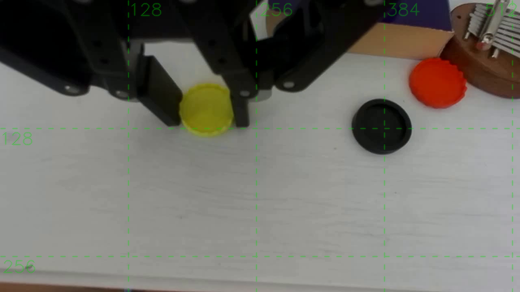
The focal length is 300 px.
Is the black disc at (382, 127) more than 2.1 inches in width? no
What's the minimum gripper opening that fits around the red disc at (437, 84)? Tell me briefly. Looks like 1.3 inches.
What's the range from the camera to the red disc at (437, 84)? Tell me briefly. Maybe 7.1 inches.
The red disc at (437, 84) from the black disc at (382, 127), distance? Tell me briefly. Looks like 1.9 inches.
